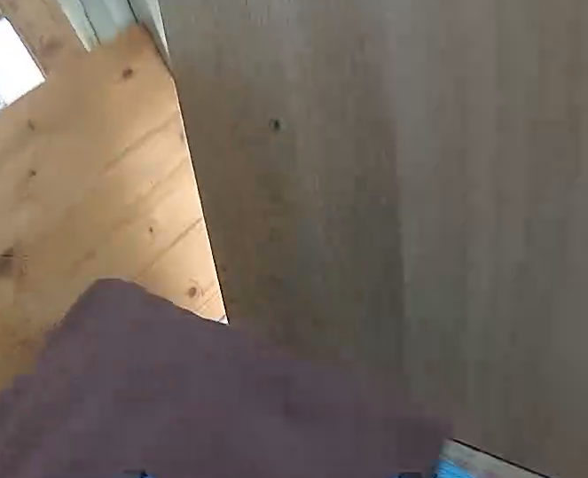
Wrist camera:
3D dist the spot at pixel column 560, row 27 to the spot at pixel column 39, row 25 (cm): 36
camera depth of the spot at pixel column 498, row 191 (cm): 23
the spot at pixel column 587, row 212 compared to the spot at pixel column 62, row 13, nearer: spot at pixel column 587, row 212
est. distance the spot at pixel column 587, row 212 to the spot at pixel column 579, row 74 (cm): 6
